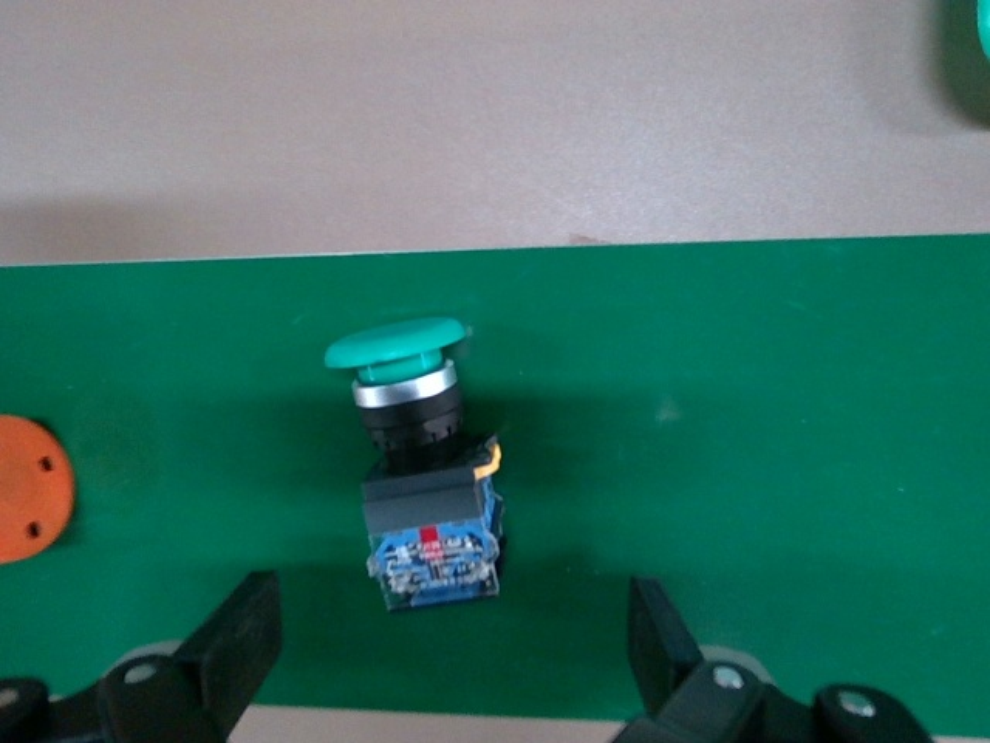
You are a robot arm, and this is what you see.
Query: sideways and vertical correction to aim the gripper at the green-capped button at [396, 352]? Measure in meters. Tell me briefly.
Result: Adjust 0.016 m to the left and 0.066 m up.
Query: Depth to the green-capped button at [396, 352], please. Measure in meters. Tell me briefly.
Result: About 0.156 m.
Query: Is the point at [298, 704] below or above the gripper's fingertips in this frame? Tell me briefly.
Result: In the frame, the point at [298, 704] is below the gripper's fingertips.
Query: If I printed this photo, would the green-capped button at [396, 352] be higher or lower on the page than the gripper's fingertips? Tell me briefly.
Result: In the photo, the green-capped button at [396, 352] appears higher than the gripper's fingertips.
